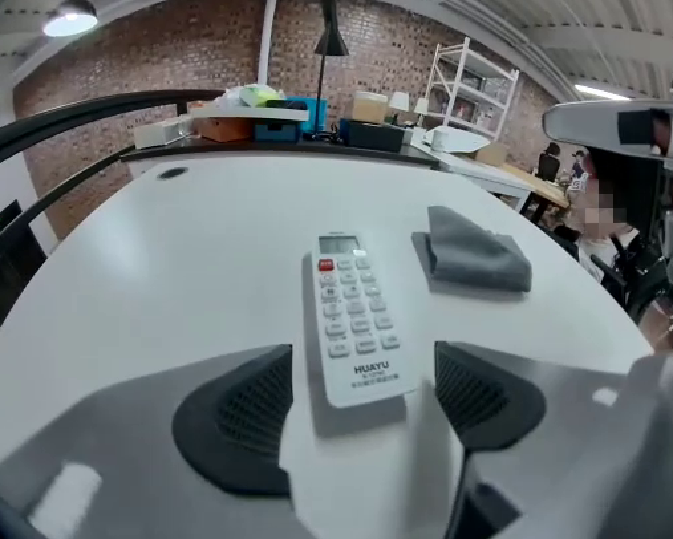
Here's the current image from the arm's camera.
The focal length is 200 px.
Q1. I want the depth gap: how far behind the folded grey cloth near (474,252) is the point at (499,215)?
A1. 5.4 in.

Q2. I want the depth gap: how far behind the point at (376,424) is the point at (218,313)?
A2. 1.6 in.

Q3. I want the depth gap: how far behind the point at (413,321) is the point at (377,252)?
A3. 2.1 in.

Q4. I want the depth gap: how far behind the point at (461,335) is the point at (493,287)?
A4. 1.3 in.

